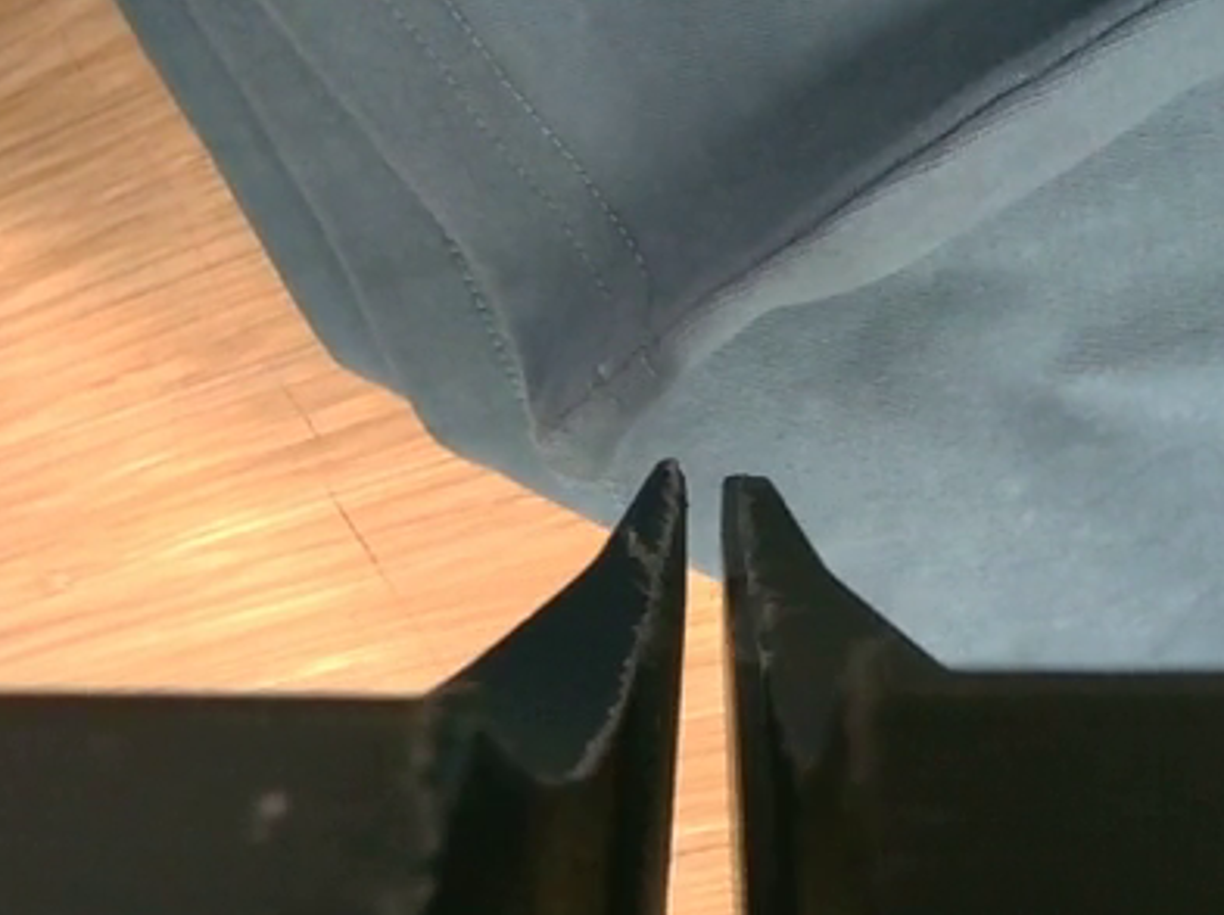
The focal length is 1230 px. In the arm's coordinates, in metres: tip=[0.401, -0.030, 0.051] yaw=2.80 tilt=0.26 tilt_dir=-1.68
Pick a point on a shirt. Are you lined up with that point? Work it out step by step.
Shirt: pixel (1141, 54)
Going straight down, the gripper lands at: (725, 340)
Error right in the picture ≈ 0.045 m
Error up in the picture ≈ 0.051 m
Picture right, in the arm's axes = (cos(yaw), sin(yaw)) = (cos(2.80), sin(2.80)) = (-0.942, 0.335)
Picture up, in the arm's axes = (-sin(yaw), cos(yaw)) = (-0.335, -0.942)
Move = error right × picture right + error up × picture up = 0.045 × (-0.942, 0.335) + 0.051 × (-0.335, -0.942) = (-0.059, -0.033) m
Target = tip + move = (0.401, -0.030) + (-0.059, -0.033) = (0.342, -0.063) m
Distance to move = √((-0.059)² + (-0.033)²) = 0.068 m
Lined up (within 0.02 m)? 0.068 ≥ 0.02, so no
